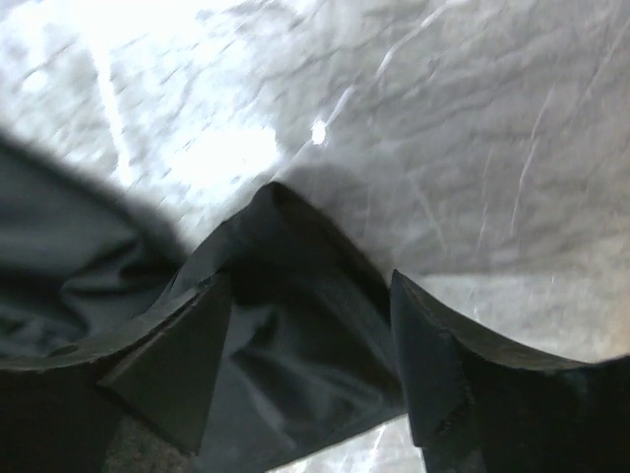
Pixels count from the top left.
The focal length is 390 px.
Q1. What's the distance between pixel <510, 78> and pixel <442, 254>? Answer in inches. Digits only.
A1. 2.5

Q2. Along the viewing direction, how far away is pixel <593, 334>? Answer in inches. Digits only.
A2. 6.1

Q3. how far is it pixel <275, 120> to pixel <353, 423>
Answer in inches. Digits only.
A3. 6.5

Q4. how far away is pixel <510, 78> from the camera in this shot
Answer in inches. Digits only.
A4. 4.2

